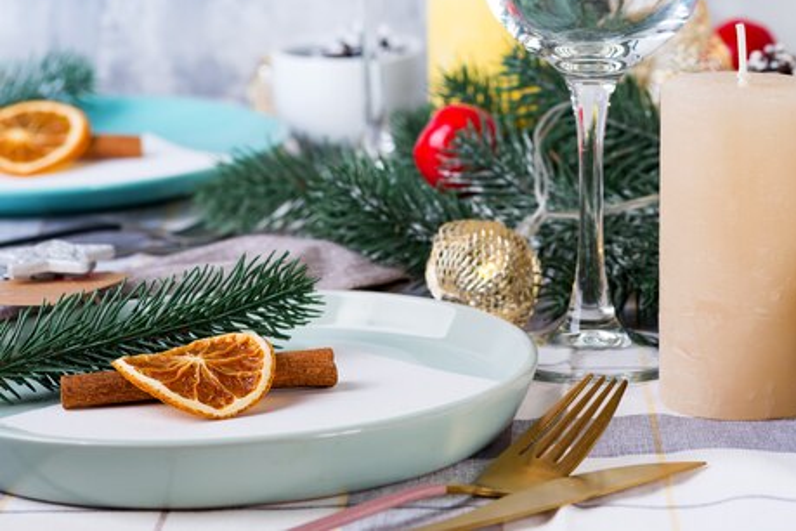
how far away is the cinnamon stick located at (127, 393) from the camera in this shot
Around 870 millimetres.
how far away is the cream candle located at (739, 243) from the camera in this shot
Around 907 millimetres.
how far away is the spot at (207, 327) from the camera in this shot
Around 916 millimetres.
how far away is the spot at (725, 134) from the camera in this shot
Around 902 millimetres.
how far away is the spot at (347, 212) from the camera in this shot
Around 1137 millimetres.
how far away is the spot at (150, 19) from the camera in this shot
Around 1678 millimetres.
